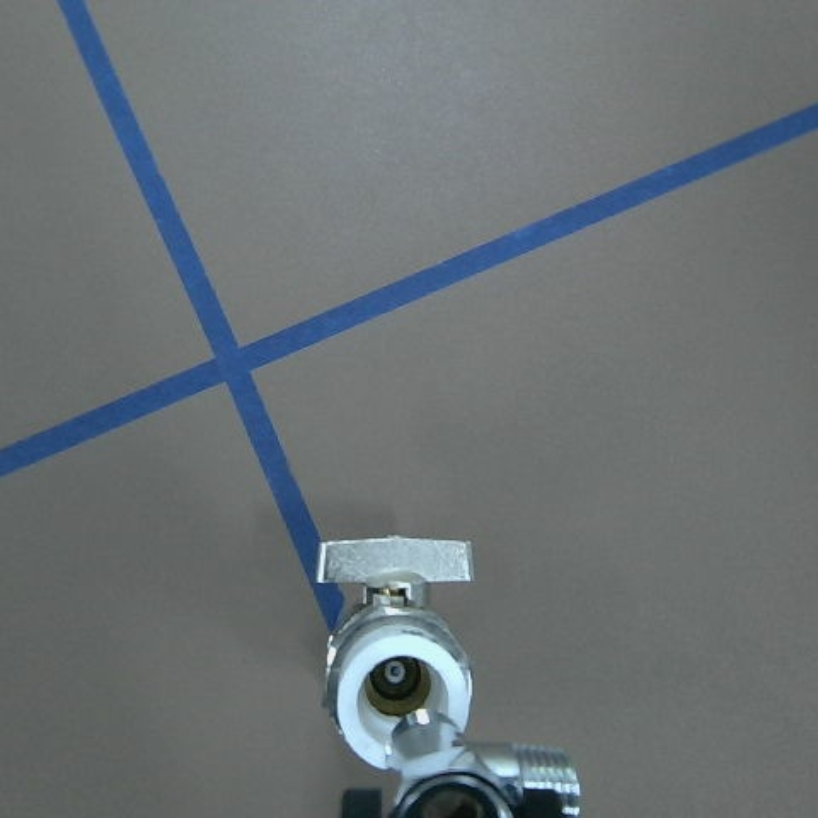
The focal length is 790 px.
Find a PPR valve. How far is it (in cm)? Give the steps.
Location: (394, 660)
Edge pixels: (328, 652), (464, 652)
Size in pixels = 464 − 328 = 136 px
Physical size ≈ 3.9 cm
Distance from the camera = focal length × physical size / size in pixels = 790 × 3.9 / 136 = 22.7 cm
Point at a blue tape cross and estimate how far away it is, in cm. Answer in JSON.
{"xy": [232, 365], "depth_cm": 30.3}
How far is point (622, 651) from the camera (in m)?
0.291
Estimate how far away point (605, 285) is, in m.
0.311
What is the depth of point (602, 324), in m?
0.308
